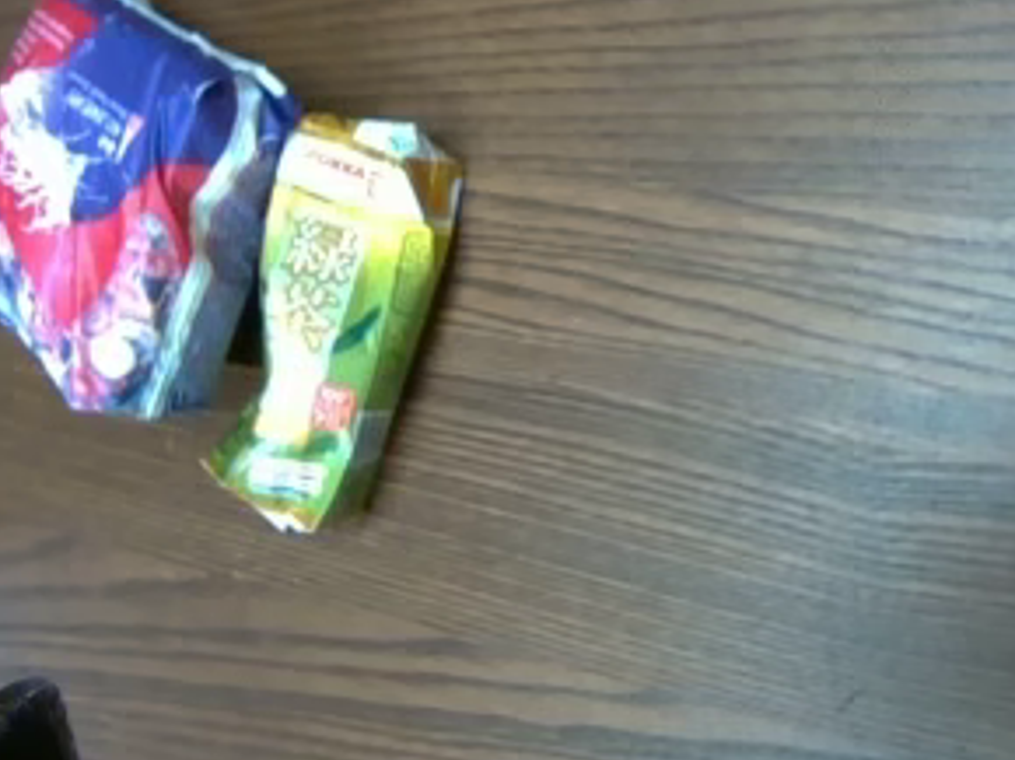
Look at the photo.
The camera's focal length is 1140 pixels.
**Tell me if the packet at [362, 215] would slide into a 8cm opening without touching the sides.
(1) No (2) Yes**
2

